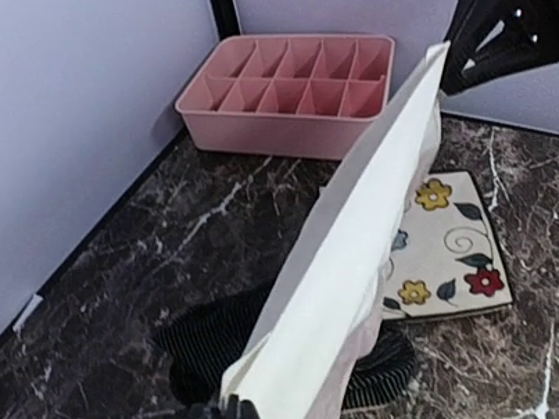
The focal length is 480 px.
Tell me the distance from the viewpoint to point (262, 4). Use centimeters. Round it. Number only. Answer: 81
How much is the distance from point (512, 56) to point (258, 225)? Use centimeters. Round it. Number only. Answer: 41
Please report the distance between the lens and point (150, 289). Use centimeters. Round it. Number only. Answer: 56
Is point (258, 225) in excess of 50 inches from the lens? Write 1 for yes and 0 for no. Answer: 0
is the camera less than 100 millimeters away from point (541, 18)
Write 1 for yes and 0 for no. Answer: 0
